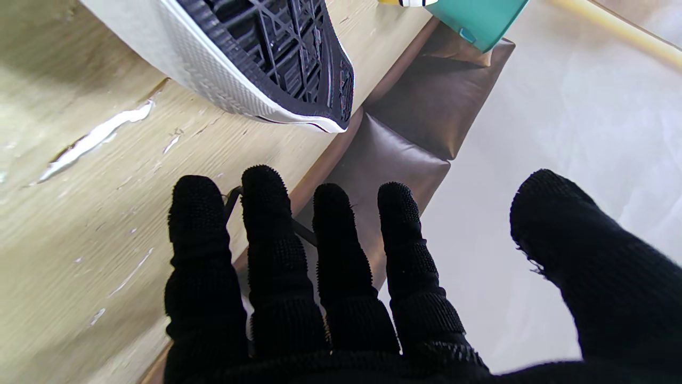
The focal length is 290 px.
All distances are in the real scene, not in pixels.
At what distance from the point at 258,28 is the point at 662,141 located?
0.837 metres

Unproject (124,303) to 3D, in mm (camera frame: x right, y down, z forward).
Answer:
(-192, 98, 247)

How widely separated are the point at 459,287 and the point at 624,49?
0.676 metres

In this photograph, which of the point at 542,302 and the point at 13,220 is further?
the point at 542,302

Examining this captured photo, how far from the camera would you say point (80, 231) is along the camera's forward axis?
0.160m

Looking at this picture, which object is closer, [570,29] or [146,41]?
[146,41]

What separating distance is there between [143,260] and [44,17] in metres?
0.191

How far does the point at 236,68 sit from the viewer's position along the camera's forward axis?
0.094m

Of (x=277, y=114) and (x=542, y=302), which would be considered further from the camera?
(x=542, y=302)

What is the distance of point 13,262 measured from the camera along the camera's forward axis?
134mm

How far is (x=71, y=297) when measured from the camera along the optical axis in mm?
183

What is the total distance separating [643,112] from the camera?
1.988 ft

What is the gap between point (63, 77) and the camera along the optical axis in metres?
0.108

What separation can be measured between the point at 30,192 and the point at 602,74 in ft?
2.950

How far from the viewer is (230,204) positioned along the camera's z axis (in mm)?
312

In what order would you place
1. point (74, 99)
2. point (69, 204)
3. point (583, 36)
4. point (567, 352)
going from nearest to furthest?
1. point (74, 99)
2. point (69, 204)
3. point (567, 352)
4. point (583, 36)

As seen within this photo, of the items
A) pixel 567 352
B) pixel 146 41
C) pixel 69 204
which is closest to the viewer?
pixel 146 41

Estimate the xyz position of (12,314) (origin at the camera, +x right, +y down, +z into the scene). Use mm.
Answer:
(-177, 66, 149)

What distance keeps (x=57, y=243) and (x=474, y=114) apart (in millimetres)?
632

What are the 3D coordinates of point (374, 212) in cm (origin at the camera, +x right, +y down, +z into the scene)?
(4.8, 4.1, 52.6)

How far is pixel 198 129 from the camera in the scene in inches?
7.83

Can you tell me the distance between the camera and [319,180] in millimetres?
532

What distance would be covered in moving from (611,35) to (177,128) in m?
0.923
